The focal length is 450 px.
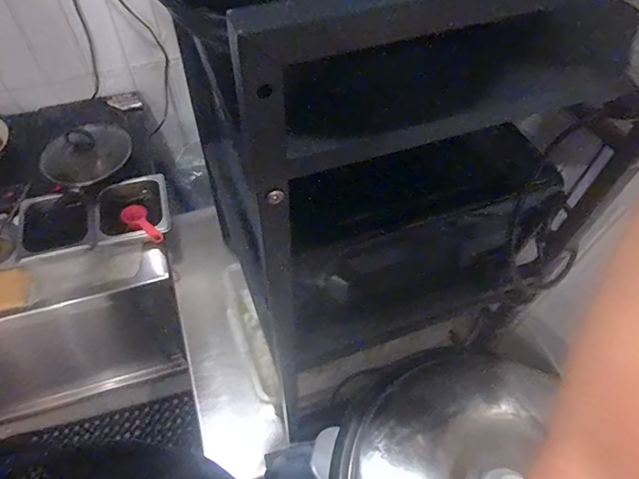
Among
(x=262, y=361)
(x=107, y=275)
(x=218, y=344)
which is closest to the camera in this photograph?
(x=262, y=361)

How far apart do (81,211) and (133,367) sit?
0.78 metres

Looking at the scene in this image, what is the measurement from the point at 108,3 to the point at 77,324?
39.85 inches

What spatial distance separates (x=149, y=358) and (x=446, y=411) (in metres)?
1.19

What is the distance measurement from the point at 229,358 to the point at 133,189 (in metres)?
0.48

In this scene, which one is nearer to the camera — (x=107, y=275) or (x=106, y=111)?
(x=107, y=275)

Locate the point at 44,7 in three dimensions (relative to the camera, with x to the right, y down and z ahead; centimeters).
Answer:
(-67.3, -56.7, 106.1)

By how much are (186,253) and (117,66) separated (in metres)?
0.58

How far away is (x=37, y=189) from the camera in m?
1.03

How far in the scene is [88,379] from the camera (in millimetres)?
1522

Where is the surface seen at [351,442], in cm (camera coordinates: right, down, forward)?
(4.0, 25.7, 57.1)

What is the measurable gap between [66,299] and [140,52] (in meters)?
0.69

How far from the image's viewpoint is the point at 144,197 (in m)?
1.08

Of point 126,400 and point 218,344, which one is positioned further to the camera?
point 126,400

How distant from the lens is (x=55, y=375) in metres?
1.48

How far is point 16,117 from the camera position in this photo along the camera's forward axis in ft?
3.99

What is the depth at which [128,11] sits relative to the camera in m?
1.12

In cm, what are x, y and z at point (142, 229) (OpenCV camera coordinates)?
(-39.4, -2.2, 98.2)

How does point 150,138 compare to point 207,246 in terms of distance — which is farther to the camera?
point 150,138

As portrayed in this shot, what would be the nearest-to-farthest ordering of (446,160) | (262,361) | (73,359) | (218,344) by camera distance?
(446,160) → (262,361) → (218,344) → (73,359)

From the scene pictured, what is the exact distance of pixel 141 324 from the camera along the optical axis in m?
1.56

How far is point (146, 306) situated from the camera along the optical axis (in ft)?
5.12

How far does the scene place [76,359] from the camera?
1504mm
